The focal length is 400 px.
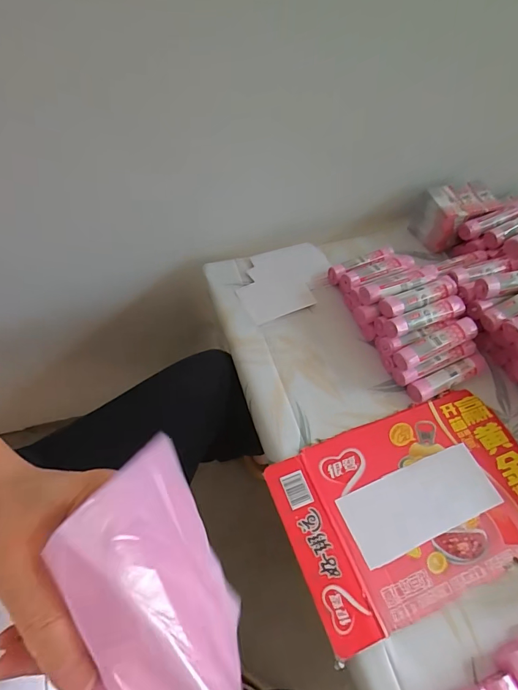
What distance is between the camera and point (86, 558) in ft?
0.528

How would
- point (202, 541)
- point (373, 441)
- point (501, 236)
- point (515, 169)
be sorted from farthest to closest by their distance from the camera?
point (515, 169) > point (501, 236) > point (373, 441) > point (202, 541)

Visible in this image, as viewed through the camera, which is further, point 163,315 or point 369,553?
point 163,315

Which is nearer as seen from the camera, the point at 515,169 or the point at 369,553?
the point at 369,553

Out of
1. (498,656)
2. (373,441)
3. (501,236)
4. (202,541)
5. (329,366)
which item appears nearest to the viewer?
(202,541)

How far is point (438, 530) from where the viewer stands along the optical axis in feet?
1.476

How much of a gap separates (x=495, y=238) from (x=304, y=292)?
308mm

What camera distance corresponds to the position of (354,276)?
22.92 inches

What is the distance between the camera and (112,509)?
176 millimetres

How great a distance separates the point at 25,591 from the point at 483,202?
75.1 cm

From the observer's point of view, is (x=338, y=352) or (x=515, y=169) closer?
(x=338, y=352)

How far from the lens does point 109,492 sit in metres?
0.180

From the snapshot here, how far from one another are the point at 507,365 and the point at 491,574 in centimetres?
27.5

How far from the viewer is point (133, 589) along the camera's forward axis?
163 mm

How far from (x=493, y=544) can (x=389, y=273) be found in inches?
14.34

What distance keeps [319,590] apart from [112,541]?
32.3 cm

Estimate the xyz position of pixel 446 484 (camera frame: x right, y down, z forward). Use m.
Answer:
(0.223, 0.167, 0.479)

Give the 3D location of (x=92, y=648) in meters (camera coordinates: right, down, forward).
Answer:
(-0.063, 0.116, 0.153)

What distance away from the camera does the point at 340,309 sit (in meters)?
0.611

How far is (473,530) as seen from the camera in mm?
451

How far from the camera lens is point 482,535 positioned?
448 millimetres

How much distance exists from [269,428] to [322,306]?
8.16 inches

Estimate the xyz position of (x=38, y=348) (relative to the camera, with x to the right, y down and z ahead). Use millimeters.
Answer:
(-372, 7, 679)
